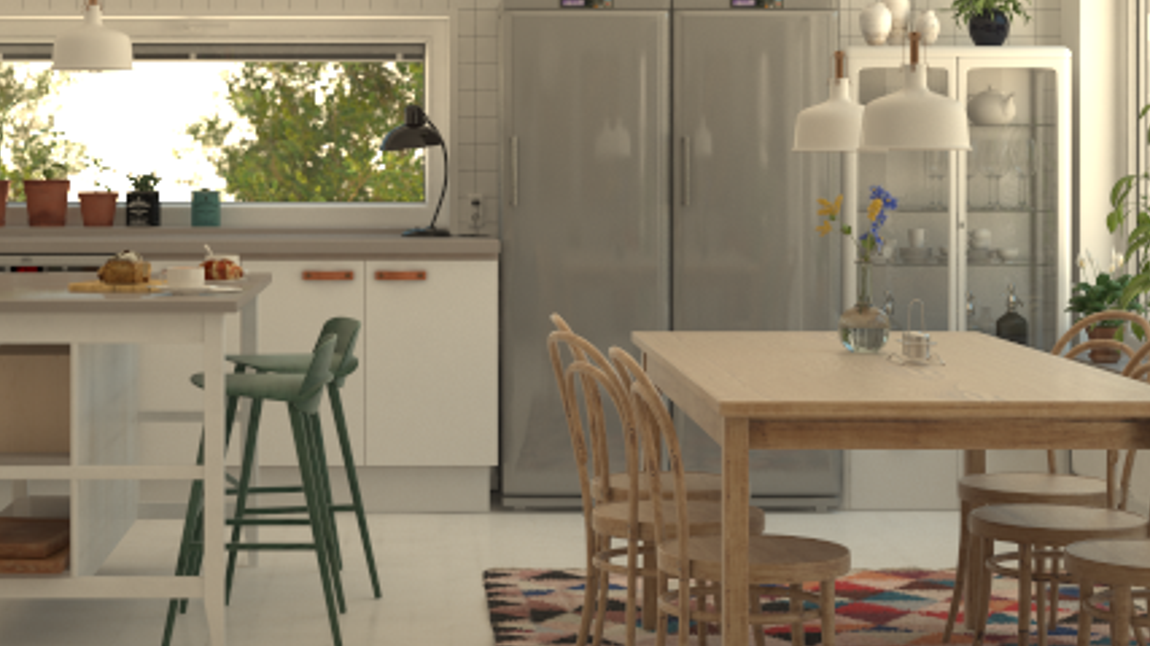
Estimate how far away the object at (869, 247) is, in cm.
552.3
